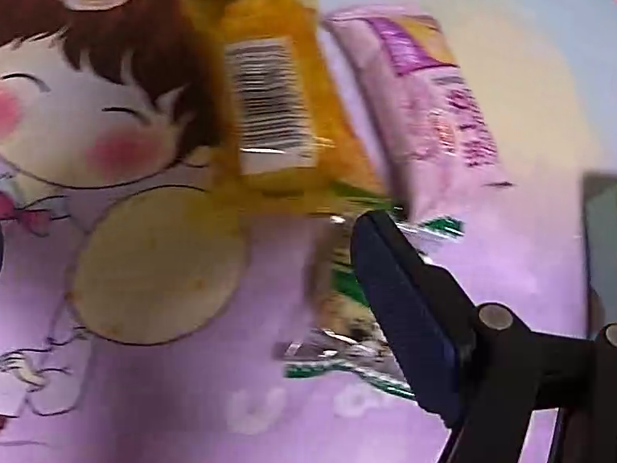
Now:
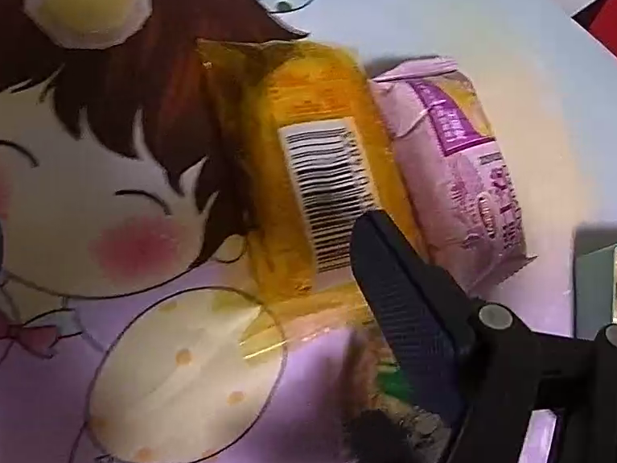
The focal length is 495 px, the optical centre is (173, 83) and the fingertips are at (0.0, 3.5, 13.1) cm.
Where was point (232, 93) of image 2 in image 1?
[202, 33]
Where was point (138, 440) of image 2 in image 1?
[111, 316]
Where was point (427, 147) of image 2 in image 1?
[382, 72]
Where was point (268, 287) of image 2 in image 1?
[233, 191]
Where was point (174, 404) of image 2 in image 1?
[143, 287]
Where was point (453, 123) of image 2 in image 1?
[406, 49]
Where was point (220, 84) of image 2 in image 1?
[193, 28]
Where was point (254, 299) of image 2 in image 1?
[218, 199]
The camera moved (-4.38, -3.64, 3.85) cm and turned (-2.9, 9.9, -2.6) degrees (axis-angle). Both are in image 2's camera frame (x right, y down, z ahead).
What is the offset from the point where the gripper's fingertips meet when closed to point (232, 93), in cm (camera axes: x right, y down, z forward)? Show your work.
Match in image 1: (202, 33)
Lens distortion: small
Corrected for the turn = (202, 33) rotated by (2.9, -9.9, 2.6) degrees = (119, 7)
Shift in x = 119 − 232 = -113 px
Pixels from centre = 119 − 173 = -54 px
Depth = (focal length × move right − pixels from centre × move ahead) / shift = (495 × (-4.38) − (-54) × 3.85) / (-113) = (-2168.1 − (-207.9)) / (-113) = -1960.2 / (-113) = 17.3 cm
Right of the camera = (x − centre x) × depth / focal length = (232 − 173) × 17.3 / 495 = 2.1 cm
Down from the camera = (y − centre y) × depth / focal length = (93 − 83) × 17.3 / 495 = 0.3 cm
From the fingertips = (right, down, depth) − fingertips = (2.1, 0.3, 17.3) − (0.0, 3.5, 13.1) = (2.1, -3.2, 4.2) cm
Between the fingers? no
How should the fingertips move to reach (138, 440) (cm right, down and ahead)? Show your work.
Match in image 1: (111, 316)
Lens distortion: too large to triangulate
Estimated depth ≈ 12.4 cm
Right of the camera ≈ -1.1 cm
Down from the camera ≈ 11.0 cm
From the fingertips = (right, down, depth) − fingertips = (-1.1, 11.0, 12.4) − (0.0, 3.5, 13.1) = (-1.1, 7.5, -0.7) cm
Between the fingers? no
